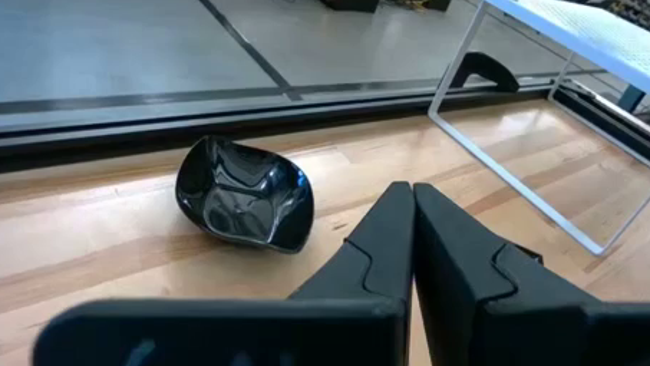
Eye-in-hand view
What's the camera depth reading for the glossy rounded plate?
29.8cm
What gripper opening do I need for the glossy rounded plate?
8.5cm
